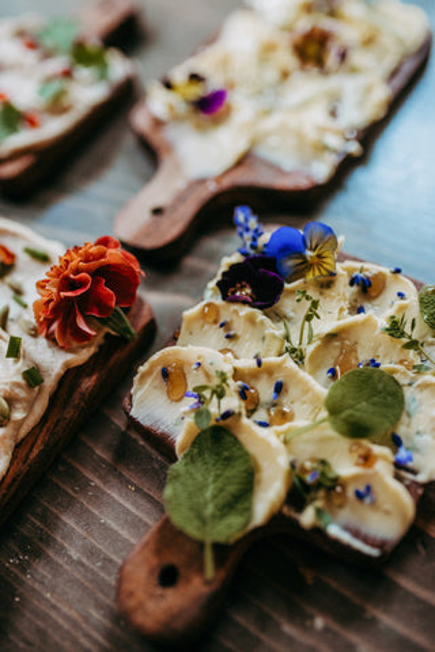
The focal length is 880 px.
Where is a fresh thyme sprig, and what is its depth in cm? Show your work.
Pixel: (303, 326)
Endpoints: (295, 361), (310, 295)
Size in pixels = √((310 − 295)² + (361 − 295)²) = 68 px
Real size ≈ 3.0 cm
Distance = focal length × real size ÷ size in pixels = 880 × 3.0 ÷ 68 = 38.8 cm
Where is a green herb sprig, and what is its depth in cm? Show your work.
Pixel: (211, 491)
Endpoints: (205, 580), (218, 425)
Size in pixels = √((218 − 205)² + (580 − 425)²) = 156 px
Real size ≈ 6.2 cm
Distance = focal length × real size ÷ size in pixels = 880 × 6.2 ÷ 156 = 35.0 cm
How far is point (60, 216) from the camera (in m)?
0.52
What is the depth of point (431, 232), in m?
0.48
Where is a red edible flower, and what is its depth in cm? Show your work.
Pixel: (84, 291)
Endpoints: (40, 333), (127, 251)
Size in pixels = √((127 − 40)² + (333 − 251)²) = 120 px
Real size ≈ 5.4 cm
Distance = focal length × real size ÷ size in pixels = 880 × 5.4 ÷ 120 = 39.6 cm
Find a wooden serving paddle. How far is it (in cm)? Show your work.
Pixel: (180, 561)
Endpoints: (123, 610), (422, 284)
Size in pixels = √((422 − 123)² + (610 − 284)²) = 442 px
Real size ≈ 17.5 cm
Distance = focal length × real size ÷ size in pixels = 880 × 17.5 ÷ 442 = 34.8 cm
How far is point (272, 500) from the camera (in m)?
0.34
